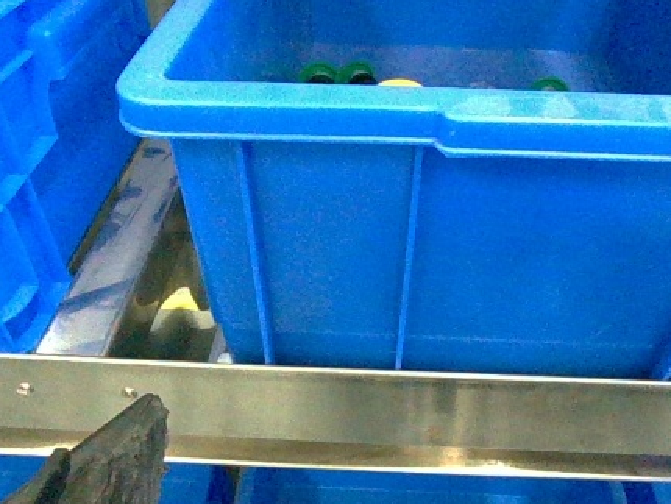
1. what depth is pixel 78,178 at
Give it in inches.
14.9 inches
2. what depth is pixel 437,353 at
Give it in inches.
11.9 inches
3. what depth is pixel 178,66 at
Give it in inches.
9.8 inches
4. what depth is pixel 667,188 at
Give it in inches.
8.9 inches
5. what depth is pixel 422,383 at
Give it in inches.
10.8 inches
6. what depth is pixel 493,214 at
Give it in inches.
9.5 inches
